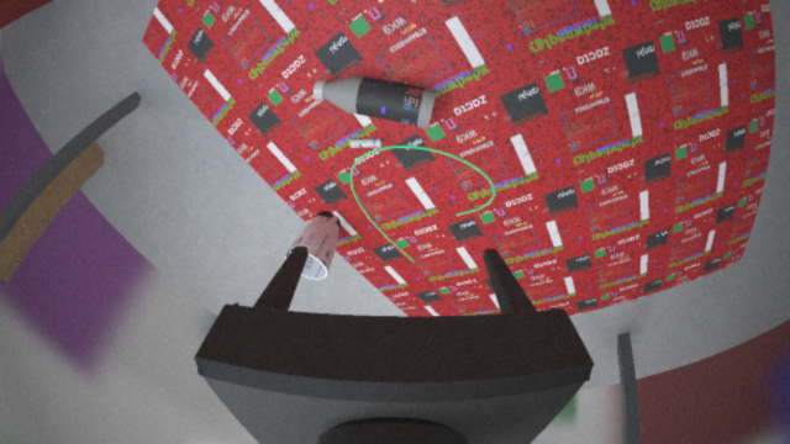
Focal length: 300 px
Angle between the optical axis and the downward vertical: 47°
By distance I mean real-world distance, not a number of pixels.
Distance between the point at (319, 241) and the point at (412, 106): 12 inches
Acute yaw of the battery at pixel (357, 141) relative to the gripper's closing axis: 8°
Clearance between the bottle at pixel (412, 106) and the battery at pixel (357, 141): 2 inches
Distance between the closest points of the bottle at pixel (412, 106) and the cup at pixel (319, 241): 10 inches
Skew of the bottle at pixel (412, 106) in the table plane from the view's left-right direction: 7°
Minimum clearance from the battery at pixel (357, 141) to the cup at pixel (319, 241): 7 inches
